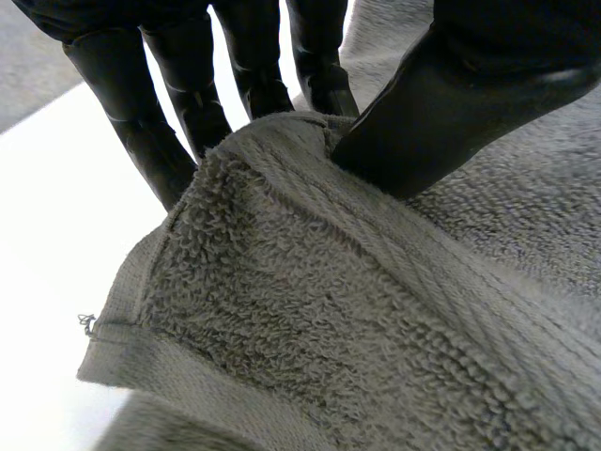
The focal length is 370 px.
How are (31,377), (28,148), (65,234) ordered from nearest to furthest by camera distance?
(31,377) < (65,234) < (28,148)

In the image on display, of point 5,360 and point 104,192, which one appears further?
point 104,192

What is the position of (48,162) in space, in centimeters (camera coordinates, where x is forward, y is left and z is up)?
(38.2, 26.5, 7.0)

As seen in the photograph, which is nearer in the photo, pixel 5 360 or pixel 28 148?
pixel 5 360

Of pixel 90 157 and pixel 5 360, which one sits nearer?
pixel 5 360

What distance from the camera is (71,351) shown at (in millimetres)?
250

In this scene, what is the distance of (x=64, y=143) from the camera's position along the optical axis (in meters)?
0.400

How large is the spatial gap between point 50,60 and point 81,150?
0.217 meters

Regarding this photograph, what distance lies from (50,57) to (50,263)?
0.354 meters

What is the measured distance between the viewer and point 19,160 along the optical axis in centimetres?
39.8

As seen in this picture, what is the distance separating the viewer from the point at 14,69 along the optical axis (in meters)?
0.476

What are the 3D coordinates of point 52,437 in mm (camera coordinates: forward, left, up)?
(217, 148, -124)

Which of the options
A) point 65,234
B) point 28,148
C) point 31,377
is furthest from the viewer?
point 28,148

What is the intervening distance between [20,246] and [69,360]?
0.131 m

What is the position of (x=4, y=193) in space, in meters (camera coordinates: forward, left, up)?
(0.366, 0.298, 0.036)

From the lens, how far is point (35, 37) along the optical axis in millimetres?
477

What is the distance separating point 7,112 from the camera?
487mm

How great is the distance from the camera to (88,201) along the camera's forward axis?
332mm

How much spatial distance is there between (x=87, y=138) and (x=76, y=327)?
0.226 metres

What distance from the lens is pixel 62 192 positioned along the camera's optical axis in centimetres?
34.6

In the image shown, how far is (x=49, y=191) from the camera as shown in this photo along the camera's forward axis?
35.1cm

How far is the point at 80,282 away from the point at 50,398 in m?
0.085

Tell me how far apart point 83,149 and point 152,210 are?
0.459ft
